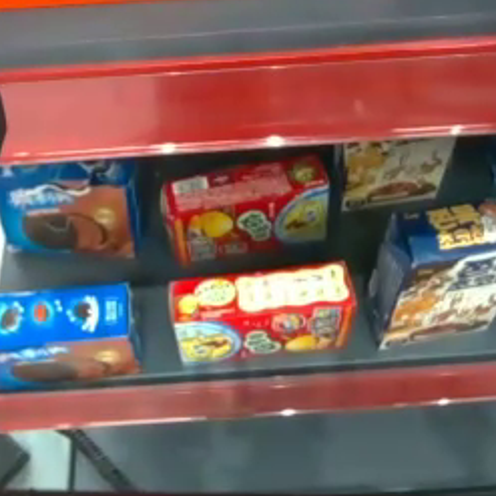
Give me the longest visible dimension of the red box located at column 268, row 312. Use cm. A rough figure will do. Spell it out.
fifteen centimetres

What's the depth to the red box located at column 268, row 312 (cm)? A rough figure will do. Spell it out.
fifty-five centimetres

